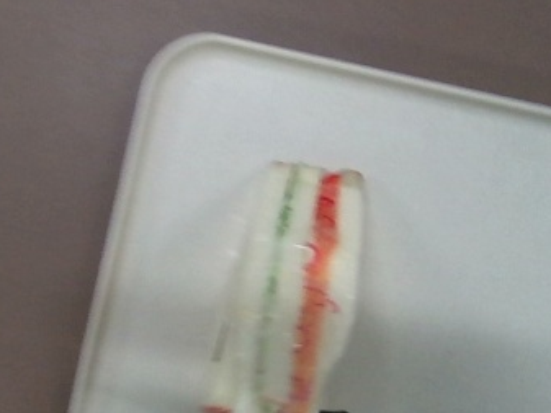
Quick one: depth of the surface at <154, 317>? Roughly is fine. About 34cm.
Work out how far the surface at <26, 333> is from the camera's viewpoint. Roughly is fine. Somewhere near 34cm.
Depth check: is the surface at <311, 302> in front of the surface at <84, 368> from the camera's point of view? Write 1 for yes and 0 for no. 1
